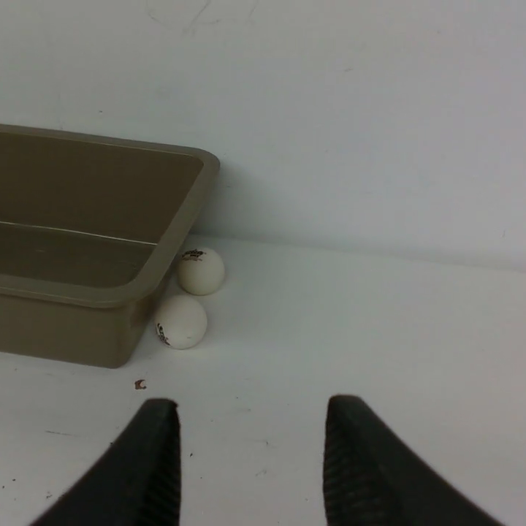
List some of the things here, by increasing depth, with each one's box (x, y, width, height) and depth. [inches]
- white ball: [154, 295, 53, 54], 19.5 in
- white ball: [177, 248, 48, 47], 21.6 in

